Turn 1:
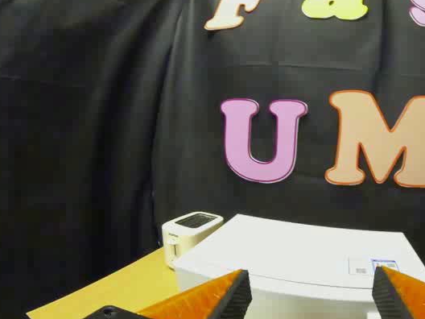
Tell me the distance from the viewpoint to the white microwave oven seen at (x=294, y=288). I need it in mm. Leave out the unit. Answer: 288
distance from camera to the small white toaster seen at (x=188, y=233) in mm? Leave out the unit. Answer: 671
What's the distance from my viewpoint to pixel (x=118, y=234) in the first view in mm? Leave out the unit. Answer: 944
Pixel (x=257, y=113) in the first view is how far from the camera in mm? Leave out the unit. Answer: 817
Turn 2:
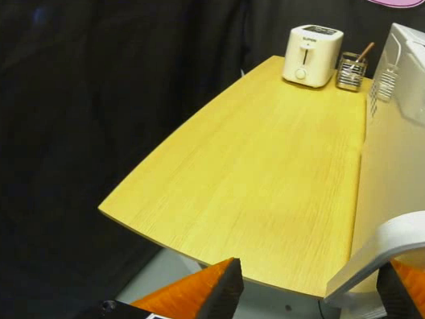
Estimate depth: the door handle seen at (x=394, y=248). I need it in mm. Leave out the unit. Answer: 89
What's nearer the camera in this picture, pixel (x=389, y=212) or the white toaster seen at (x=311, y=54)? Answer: pixel (x=389, y=212)
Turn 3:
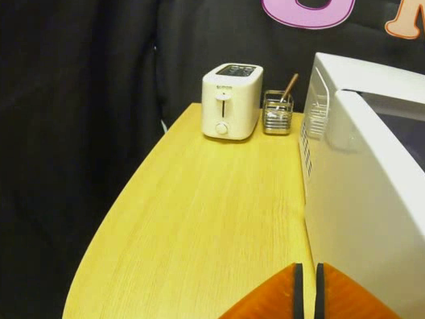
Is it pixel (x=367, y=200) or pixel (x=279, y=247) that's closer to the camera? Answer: pixel (x=367, y=200)
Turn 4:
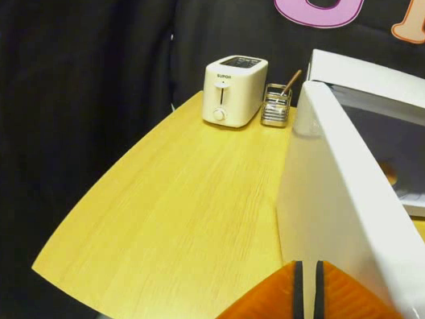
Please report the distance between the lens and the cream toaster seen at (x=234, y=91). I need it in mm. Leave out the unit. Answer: 565
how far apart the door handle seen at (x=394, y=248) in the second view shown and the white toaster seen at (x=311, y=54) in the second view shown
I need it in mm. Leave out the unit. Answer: 572
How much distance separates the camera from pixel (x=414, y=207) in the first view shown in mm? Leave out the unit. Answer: 542
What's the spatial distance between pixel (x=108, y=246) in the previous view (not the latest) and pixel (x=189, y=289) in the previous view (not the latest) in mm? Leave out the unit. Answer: 144
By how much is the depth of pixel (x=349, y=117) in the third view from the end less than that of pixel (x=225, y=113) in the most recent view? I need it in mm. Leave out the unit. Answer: 107
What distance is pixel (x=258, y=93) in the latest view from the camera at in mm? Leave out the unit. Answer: 659
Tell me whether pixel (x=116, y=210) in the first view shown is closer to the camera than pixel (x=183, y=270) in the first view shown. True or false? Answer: false
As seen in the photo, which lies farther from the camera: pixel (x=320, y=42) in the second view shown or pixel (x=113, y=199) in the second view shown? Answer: pixel (x=320, y=42) in the second view shown
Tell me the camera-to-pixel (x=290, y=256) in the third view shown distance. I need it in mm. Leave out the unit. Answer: 331
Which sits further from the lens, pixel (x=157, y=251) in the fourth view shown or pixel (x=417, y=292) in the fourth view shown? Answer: pixel (x=157, y=251) in the fourth view shown
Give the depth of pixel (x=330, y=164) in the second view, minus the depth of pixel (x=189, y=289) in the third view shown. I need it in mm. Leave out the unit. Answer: 90
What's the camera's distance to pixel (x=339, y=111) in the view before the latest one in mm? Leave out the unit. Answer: 251
